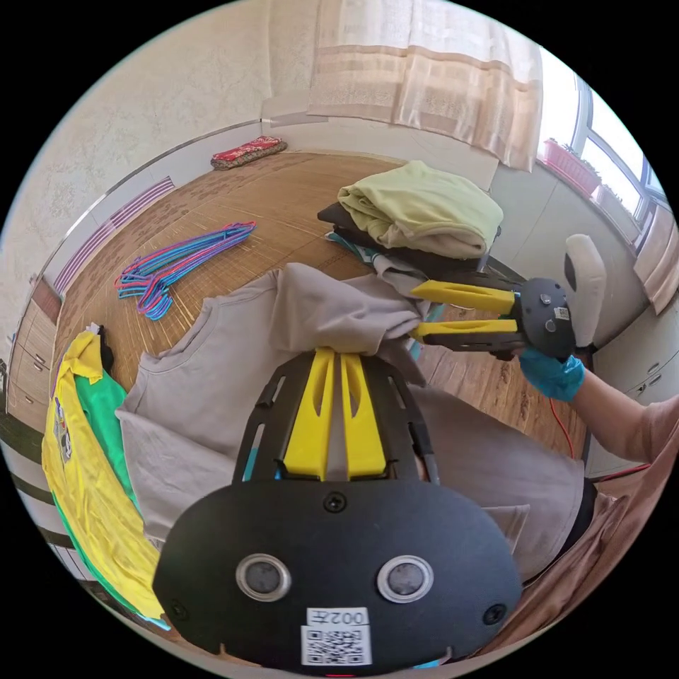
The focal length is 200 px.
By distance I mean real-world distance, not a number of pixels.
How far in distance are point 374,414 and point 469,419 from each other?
0.194m

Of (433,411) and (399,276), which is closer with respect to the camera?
(433,411)

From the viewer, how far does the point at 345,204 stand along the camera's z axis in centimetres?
33.0

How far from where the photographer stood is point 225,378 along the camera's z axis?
0.267 m

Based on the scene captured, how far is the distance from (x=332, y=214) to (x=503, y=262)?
5.152 ft

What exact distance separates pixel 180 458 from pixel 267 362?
0.192 meters

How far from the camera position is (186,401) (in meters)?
0.242

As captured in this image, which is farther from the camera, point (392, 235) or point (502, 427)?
point (392, 235)

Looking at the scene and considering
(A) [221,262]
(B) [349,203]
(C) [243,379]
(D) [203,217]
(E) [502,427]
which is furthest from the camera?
(D) [203,217]

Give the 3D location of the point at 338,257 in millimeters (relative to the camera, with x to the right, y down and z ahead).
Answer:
(-8, -194, 417)

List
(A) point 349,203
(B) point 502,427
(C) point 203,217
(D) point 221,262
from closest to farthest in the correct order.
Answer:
(B) point 502,427 → (A) point 349,203 → (D) point 221,262 → (C) point 203,217

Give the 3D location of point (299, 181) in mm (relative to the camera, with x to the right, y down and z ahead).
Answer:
(-192, -740, 710)

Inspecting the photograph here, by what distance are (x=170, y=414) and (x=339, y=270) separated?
404 millimetres

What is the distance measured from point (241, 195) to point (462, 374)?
134.1cm

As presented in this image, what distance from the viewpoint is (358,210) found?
0.318 m

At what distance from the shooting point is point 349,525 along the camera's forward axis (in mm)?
40

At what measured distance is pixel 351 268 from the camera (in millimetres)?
399

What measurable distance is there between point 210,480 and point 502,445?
0.367m

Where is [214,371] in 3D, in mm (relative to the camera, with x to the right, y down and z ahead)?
(-197, 40, 271)

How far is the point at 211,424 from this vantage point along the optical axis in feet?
0.753

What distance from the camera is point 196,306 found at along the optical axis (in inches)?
13.84

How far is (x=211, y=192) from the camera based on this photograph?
0.778 meters

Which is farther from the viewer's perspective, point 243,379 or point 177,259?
point 177,259
